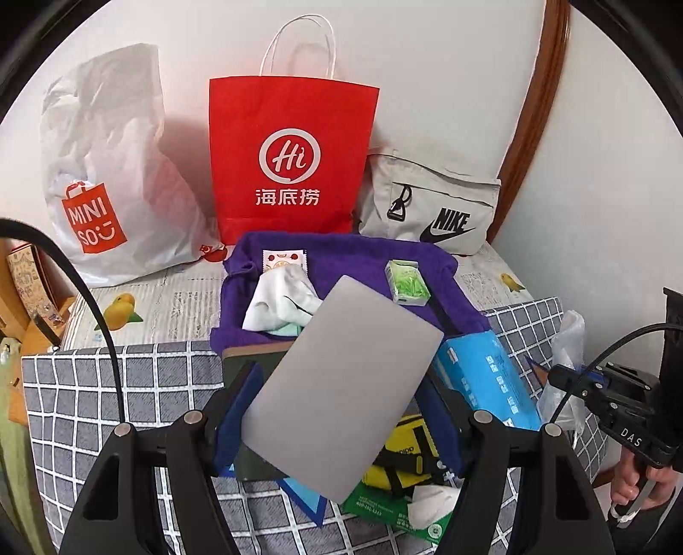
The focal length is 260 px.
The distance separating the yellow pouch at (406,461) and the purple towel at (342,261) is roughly 305 millimeters.
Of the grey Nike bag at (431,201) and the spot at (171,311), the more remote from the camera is the grey Nike bag at (431,201).
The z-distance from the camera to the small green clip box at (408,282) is 371 millimeters.
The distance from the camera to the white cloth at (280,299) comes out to 289 millimeters.
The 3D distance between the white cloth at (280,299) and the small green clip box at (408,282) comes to 187 millimeters.
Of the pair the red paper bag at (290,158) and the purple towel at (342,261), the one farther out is the purple towel.
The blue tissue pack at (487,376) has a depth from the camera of 251 millimeters.
